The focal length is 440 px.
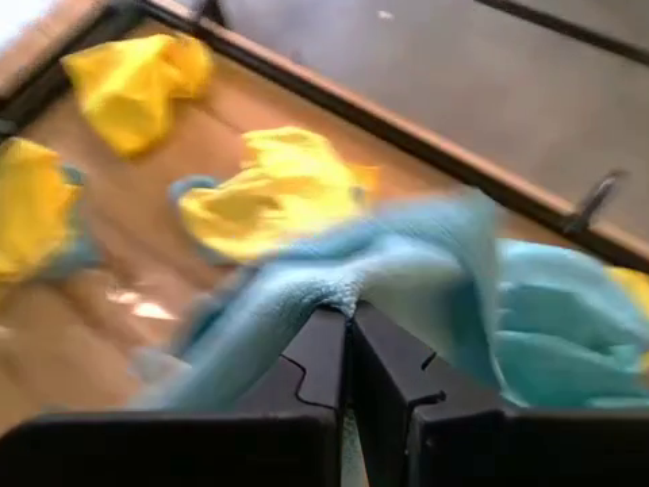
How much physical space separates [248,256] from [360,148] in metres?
0.219

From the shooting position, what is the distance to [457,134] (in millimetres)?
1586

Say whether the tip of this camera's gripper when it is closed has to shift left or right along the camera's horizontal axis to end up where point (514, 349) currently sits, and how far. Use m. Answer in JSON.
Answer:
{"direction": "right", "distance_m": 0.167}

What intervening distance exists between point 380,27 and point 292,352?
200.0 cm

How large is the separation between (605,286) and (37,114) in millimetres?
795

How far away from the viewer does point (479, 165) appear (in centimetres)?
54.3

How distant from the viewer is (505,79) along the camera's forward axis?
166.8 cm

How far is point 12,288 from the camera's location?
545mm

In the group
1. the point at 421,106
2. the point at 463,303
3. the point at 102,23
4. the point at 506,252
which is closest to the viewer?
the point at 463,303

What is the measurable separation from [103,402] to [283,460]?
0.533m

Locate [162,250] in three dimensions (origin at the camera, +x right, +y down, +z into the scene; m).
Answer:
(-0.205, 0.009, 0.547)

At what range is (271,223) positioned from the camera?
486 millimetres

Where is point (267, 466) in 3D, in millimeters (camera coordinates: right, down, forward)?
(-5, 17, 34)

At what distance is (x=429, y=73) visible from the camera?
1.710 metres

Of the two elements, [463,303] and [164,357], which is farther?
[164,357]

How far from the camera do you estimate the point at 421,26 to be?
5.954 feet

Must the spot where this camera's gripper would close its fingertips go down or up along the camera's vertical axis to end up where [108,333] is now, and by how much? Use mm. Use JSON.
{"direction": "down", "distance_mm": 89}

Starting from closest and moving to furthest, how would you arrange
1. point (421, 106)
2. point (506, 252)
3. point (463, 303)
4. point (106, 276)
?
point (463, 303) < point (506, 252) < point (106, 276) < point (421, 106)

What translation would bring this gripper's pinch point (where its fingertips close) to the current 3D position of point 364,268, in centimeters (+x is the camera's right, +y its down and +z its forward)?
(0.4, -1.2, 0.5)

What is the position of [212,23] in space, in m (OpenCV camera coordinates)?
(-0.175, -0.344, 0.675)

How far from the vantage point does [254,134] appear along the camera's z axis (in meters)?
0.556

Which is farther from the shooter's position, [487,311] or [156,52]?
[156,52]

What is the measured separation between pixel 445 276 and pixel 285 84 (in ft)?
1.843

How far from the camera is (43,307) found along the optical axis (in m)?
0.531

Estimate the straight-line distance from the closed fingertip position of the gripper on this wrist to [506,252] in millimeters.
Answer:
395

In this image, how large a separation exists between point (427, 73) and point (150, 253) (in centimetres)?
148.0
